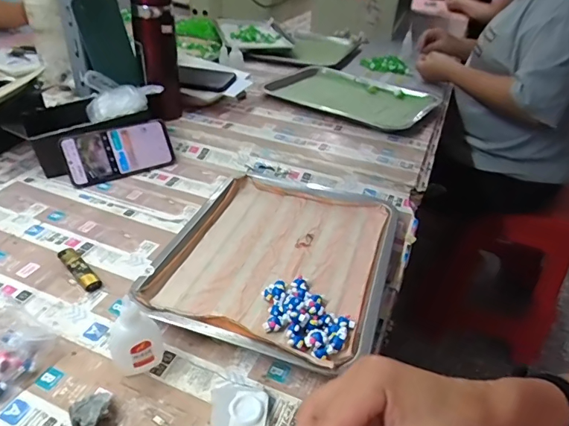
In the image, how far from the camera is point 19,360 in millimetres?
392

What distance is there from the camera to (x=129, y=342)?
1.270 ft

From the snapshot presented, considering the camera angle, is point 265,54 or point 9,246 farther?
point 265,54

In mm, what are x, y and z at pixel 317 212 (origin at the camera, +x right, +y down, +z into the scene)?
(48, -1, 625)

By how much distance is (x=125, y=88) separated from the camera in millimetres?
674

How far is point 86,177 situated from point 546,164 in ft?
2.987

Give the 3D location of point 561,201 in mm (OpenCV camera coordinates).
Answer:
(615, -26, 956)

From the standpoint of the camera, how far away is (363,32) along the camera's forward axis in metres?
1.177

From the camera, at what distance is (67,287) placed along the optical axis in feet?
1.611

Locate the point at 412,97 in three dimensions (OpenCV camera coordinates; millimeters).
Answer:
(264, -238, 886)

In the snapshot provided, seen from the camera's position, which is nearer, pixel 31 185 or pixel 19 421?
pixel 19 421

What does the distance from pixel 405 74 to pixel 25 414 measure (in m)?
0.935

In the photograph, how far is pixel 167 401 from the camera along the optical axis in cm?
38.8

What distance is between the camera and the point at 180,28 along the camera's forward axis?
125.2cm

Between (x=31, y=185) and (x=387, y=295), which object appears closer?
(x=387, y=295)

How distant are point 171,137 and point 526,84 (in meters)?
0.639

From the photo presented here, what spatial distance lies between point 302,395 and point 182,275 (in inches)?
7.96

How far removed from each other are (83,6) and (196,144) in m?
0.266

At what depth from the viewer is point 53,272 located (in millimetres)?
511

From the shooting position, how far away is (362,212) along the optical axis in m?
0.620

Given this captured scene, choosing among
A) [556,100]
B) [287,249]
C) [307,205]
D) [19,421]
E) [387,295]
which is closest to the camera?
[19,421]

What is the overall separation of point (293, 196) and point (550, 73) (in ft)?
1.715

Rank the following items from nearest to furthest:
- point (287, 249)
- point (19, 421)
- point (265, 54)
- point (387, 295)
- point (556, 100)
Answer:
point (19, 421) < point (387, 295) < point (287, 249) < point (556, 100) < point (265, 54)
